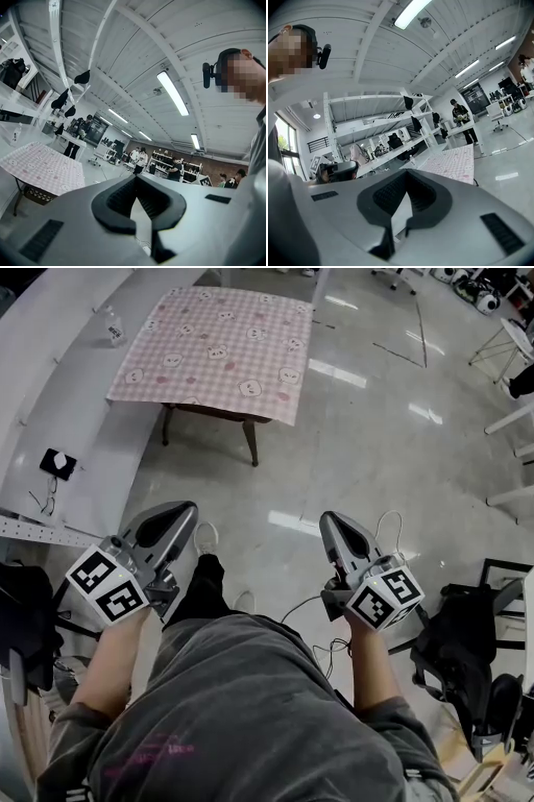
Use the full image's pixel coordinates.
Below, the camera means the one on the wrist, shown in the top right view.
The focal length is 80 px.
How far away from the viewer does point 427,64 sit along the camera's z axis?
73.68 inches

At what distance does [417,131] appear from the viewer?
1234 mm

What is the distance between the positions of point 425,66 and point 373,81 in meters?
1.665

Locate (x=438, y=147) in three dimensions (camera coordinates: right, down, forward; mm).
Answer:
(863, 350, 1697)

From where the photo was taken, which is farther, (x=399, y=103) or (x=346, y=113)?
(x=399, y=103)

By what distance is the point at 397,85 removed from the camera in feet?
7.463

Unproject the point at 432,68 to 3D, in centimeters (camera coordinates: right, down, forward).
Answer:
(93.0, -198.4, 189.2)

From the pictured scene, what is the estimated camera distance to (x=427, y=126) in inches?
84.90

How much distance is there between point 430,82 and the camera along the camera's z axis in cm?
296.0

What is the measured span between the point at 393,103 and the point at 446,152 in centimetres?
130.3

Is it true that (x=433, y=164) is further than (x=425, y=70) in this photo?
No

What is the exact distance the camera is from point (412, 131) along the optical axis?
4.617 metres

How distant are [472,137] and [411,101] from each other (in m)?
2.114

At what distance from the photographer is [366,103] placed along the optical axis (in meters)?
1.147

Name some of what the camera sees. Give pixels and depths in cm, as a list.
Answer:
- tablecloth [455, 162]: 70.6 cm

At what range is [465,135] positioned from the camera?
1.926 meters

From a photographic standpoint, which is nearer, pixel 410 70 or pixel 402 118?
pixel 402 118

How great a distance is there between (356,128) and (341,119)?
26.98 inches
